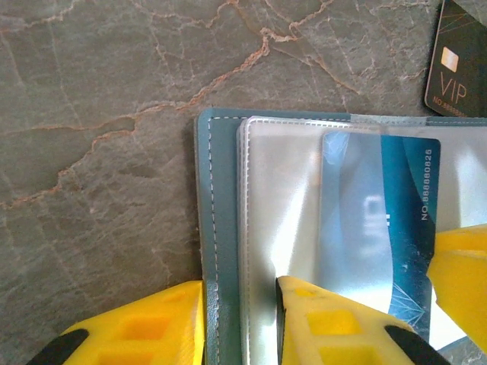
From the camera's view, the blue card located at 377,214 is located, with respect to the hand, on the right.
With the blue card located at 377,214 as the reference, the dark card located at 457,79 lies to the right in the picture.
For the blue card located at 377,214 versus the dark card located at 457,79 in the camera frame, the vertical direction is down.
